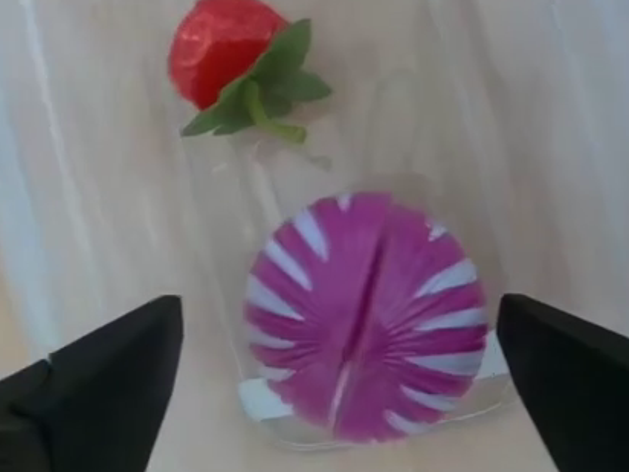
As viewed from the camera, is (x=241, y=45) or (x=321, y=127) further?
(x=321, y=127)

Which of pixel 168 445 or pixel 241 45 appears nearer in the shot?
pixel 241 45

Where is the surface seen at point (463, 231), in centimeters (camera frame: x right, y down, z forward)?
(4.0, -0.1, 13.3)

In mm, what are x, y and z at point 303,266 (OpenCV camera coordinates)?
(-2, 6, 99)

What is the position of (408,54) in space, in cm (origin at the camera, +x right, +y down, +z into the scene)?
(2.5, -4.9, 13.3)

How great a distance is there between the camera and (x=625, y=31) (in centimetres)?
12.7

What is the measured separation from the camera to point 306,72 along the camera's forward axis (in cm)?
13.1

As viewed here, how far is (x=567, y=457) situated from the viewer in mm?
86

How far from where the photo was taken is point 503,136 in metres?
0.13

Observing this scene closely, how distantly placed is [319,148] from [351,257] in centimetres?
5.0

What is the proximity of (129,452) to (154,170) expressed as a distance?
8.6 cm

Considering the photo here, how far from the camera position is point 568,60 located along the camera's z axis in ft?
0.42

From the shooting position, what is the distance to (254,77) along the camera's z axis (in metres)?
0.12

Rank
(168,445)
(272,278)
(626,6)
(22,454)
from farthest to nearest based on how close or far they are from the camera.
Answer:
1. (168,445)
2. (626,6)
3. (272,278)
4. (22,454)

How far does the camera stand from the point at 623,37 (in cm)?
12.7

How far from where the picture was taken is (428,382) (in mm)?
99

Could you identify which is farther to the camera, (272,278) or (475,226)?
(475,226)

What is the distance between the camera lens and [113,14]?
0.476ft

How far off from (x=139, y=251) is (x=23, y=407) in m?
0.09

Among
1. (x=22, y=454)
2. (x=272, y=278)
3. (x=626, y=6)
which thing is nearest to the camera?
(x=22, y=454)

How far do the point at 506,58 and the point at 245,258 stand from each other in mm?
88

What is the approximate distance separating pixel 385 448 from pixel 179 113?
0.368ft

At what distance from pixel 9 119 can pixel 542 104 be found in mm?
157
